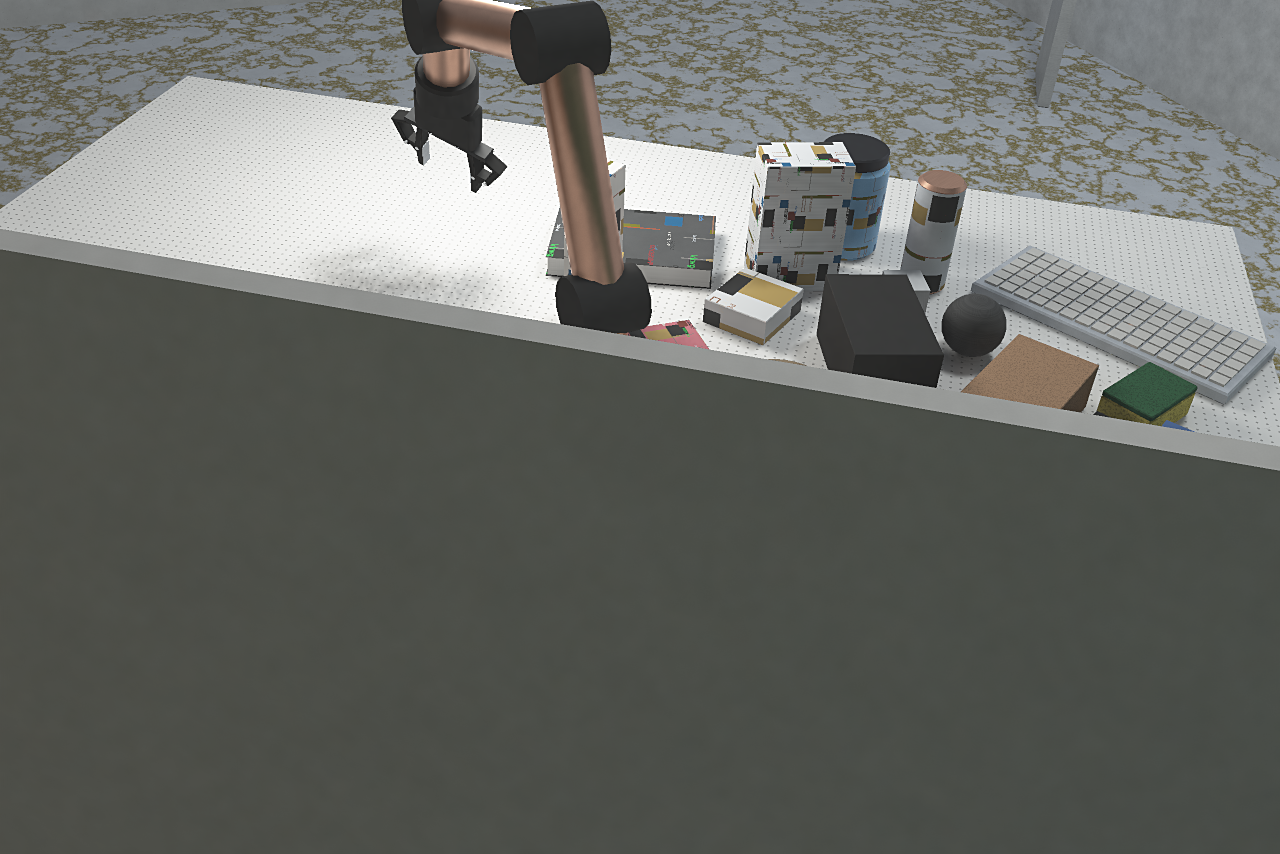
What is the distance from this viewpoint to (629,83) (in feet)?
12.31

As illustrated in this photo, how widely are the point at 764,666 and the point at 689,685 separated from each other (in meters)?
0.05

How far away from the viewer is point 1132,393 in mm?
1224

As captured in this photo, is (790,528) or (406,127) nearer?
(790,528)

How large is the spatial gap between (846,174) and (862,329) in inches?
8.21

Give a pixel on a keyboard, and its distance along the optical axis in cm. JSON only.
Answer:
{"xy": [1126, 322], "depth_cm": 136.5}

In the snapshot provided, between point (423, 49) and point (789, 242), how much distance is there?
1.467 feet

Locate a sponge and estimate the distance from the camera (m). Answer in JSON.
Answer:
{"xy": [1148, 396], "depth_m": 1.221}

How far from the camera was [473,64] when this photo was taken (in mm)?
1262

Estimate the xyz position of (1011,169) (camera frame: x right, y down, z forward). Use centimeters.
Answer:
(101.5, -70.3, 339.7)

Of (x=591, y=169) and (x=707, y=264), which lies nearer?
(x=591, y=169)

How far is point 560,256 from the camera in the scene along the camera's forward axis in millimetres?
1406

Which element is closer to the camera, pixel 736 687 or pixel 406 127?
pixel 736 687

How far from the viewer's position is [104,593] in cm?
85.5

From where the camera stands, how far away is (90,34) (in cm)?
386.6

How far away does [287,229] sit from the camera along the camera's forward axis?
1477 mm

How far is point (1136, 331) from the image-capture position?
1.35 metres

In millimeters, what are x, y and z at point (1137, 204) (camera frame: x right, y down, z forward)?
(1305, -584, 3264)

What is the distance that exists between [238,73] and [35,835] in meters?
3.02
